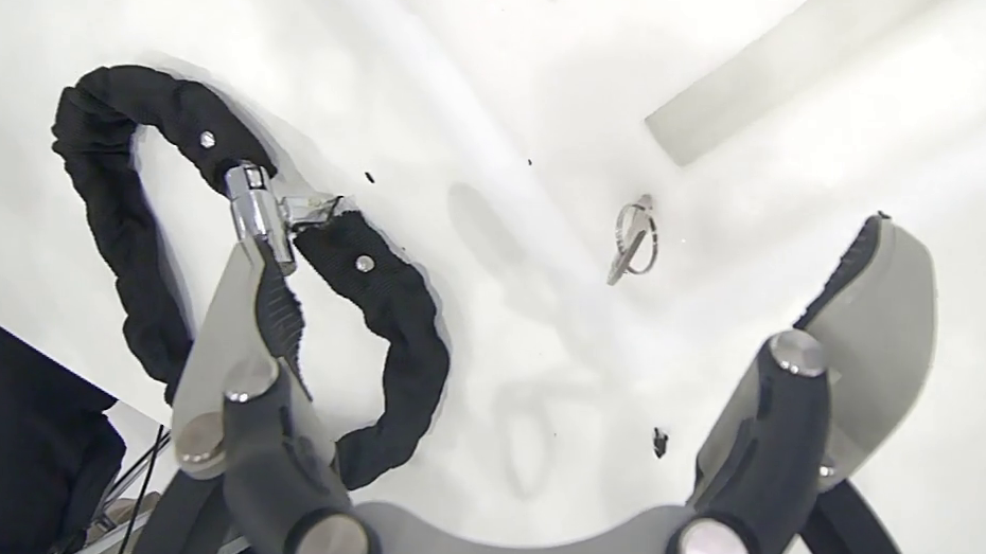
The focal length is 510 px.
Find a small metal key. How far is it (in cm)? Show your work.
Position in the image: (632, 238)
Edge pixels: (631, 273), (643, 195)
Apparent span = √((643 - 631)² + (273 - 195)²) = 79 px
Physical span ≈ 3.3 cm
Depth = focal length · physical span / apparent span = 510 · 3.3 / 79 = 21.3 cm
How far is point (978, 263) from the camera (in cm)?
17.5
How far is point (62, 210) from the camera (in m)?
0.276
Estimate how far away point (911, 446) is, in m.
0.201
